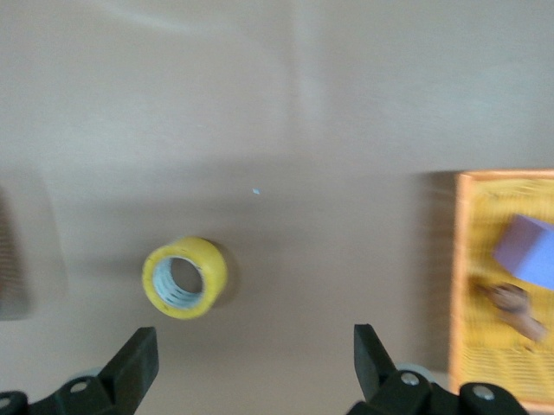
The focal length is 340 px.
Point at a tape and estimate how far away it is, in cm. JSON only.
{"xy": [177, 303], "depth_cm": 45.1}
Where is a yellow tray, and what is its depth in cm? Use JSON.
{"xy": [489, 352], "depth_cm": 44.2}
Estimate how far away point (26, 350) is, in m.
0.572
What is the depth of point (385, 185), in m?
0.432
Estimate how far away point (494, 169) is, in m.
0.404
